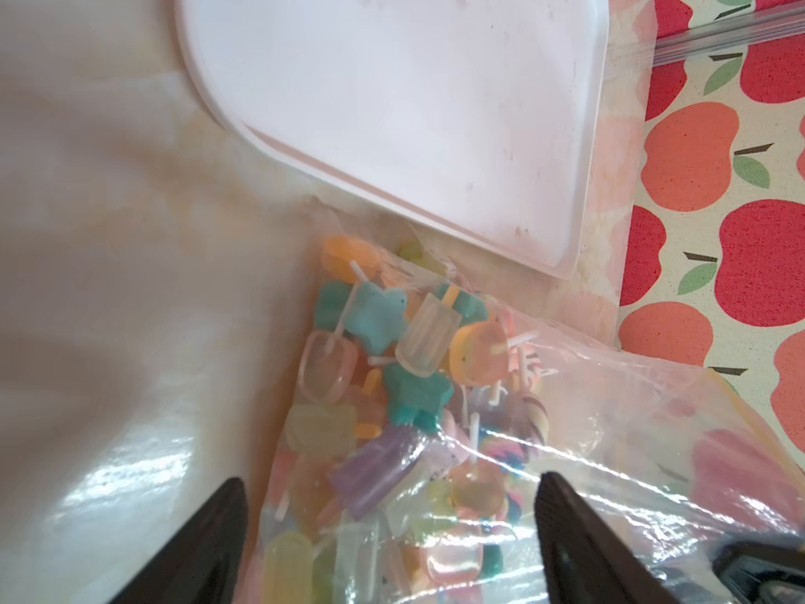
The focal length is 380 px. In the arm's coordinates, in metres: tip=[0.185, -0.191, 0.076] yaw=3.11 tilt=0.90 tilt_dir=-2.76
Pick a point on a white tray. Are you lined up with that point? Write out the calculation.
White tray: pixel (406, 71)
Spot straight below the gripper: (253, 410)
Gap right in the picture ≈ 0.079 m
Gap up in the picture ≈ 0.128 m
Picture right, in the arm's axes = (cos(yaw), sin(yaw)) = (cos(3.11), sin(3.11)) = (-1.000, 0.032)
Picture up, in the arm's axes = (-sin(yaw), cos(yaw)) = (-0.032, -1.000)
Move = gap right * picture right + gap up * picture up = 0.079 * (-1.000, 0.032) + 0.128 * (-0.032, -1.000) = (-0.083, -0.125) m
Target = tip + move = (0.185, -0.191) + (-0.083, -0.125) = (0.102, -0.316) m
Length of the move = sqrt((-0.083)^2 + (-0.125)^2) = 0.150 m
Lined up (within 0.02 m)? 0.150 >= 0.02, so no
